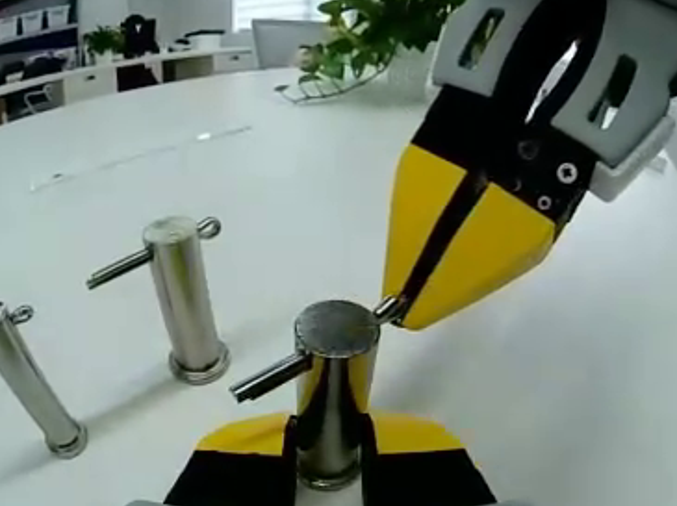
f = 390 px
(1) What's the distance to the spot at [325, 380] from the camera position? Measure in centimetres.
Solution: 8.7 cm
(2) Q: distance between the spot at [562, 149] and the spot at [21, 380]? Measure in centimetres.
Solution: 16.7 cm
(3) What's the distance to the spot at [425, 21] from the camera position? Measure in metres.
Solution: 0.621 m
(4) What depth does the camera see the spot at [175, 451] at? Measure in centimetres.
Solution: 11.8 cm
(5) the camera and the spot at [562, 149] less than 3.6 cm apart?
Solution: no
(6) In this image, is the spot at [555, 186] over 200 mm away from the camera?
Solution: no
